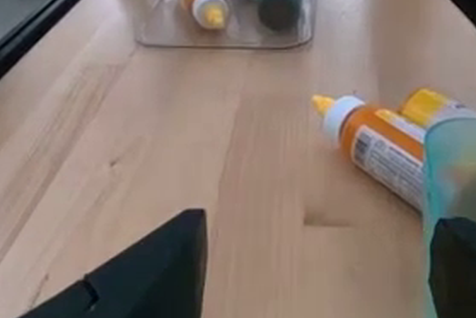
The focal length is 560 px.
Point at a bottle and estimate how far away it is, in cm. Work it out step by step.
Location: (384, 151)
Edge pixels: (356, 165), (392, 124)
Size in pixels = √((392 − 356)² + (165 − 124)²) = 55 px
True size ≈ 2.9 cm
Distance = focal length × true size ÷ size in pixels = 560 × 2.9 ÷ 55 = 29.5 cm
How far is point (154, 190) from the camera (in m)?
0.300
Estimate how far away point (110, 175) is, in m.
0.313
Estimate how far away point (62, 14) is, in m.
0.533
